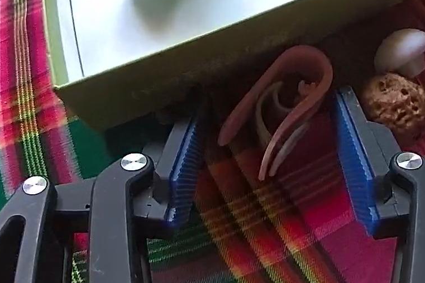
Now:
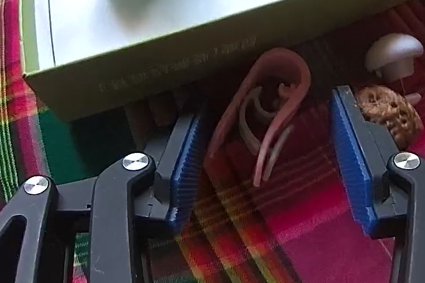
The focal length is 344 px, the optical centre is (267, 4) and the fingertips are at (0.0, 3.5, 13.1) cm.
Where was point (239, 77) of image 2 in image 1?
[256, 76]
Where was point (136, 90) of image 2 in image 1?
[168, 95]
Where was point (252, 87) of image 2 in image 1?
[268, 85]
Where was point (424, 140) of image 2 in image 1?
out of view
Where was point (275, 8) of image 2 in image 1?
[302, 4]
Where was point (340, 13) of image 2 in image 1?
[364, 4]
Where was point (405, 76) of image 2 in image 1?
[420, 70]
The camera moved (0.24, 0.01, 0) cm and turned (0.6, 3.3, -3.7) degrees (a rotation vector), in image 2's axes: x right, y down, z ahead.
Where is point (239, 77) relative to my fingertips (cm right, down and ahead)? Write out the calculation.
In image 1: (256, 76)
Lens distortion: small
With the camera's turn undone = (256, 76) rotated by (-0.6, -3.3, 3.7) degrees = (231, 79)
Disparity in x = 231 − 239 = -8 px, too small to triangulate
Estimated depth ≈ 13.5 cm
Right of the camera = (x − centre x) × depth / focal length = (239 − 267) × 13.5 / 344 = -1.1 cm
Down from the camera = (y − centre y) × depth / focal length = (77 − 4) × 13.5 / 344 = 2.9 cm
From the fingertips = (right, down, depth) − fingertips = (-1.1, 2.9, 13.5) − (0.0, 3.5, 13.1) = (-1.1, -0.6, 0.4) cm
Between the fingers? maybe
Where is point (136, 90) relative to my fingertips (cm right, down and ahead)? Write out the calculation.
In image 1: (168, 95)
Lens distortion: too large to triangulate
Estimated depth ≈ 11.3 cm
Right of the camera ≈ -4.6 cm
Down from the camera ≈ 3.0 cm
From the fingertips = (right, down, depth) − fingertips = (-4.6, 3.0, 11.3) − (0.0, 3.5, 13.1) = (-4.6, -0.5, -1.8) cm
Between the fingers? maybe
